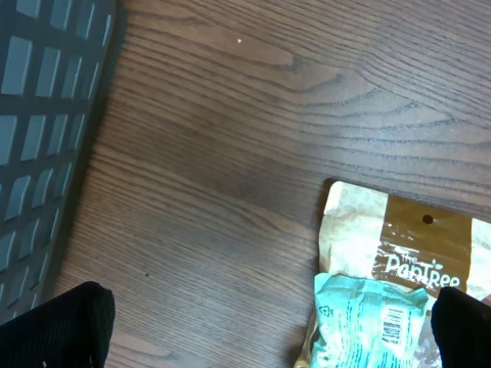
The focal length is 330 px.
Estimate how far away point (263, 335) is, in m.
0.30
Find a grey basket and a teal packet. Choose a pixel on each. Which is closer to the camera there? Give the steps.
Grey basket: at (25, 59), depth ≈ 15.1 cm
Teal packet: at (370, 315), depth ≈ 23.6 cm
Compare the depths: 15.1 < 23.6
Answer: grey basket
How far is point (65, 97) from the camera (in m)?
0.20
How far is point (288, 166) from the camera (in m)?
0.27
